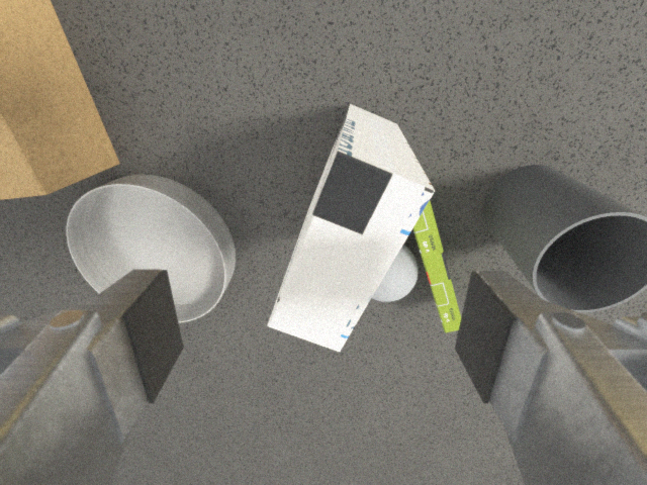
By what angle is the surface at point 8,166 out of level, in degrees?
About 0 degrees.

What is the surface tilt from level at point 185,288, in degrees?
About 0 degrees.

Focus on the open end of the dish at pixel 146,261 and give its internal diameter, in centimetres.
About 11.6 centimeters.

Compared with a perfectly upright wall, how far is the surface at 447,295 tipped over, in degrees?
About 90 degrees.

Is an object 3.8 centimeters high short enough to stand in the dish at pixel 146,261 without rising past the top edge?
No.

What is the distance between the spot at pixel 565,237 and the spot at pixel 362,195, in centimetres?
About 17.5 centimeters.

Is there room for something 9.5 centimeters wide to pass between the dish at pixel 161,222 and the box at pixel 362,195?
No.

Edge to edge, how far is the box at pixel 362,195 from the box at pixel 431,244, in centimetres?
About 1.7 centimeters.

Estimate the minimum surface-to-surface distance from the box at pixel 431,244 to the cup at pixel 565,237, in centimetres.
About 3.3 centimeters.

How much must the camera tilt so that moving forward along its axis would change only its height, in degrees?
About 29 degrees.

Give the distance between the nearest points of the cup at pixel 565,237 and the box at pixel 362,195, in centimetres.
About 7.2 centimeters.

